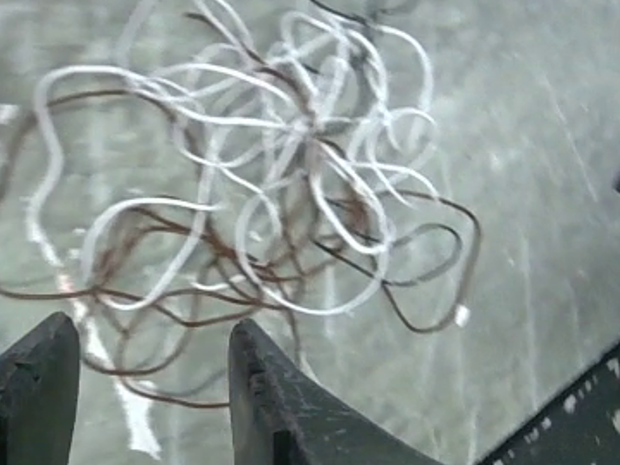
Estimate, in the real 3D scene, the distance from pixel 73,2 to pixel 550,412. Reply in plain English.
It comes to 327mm.
Estimate, in the real 3D scene, the distance from pixel 352,14 to pixel 286,157. Reply in plain English.
It comes to 78mm.
Estimate, in the real 3D scene, the distance from pixel 340,248 to pixel 295,240. Reply in plain English.
It comes to 25mm.
Pixel 73,2 and pixel 352,14: how much farther off is the second one? Reply in plain English.
by 76mm
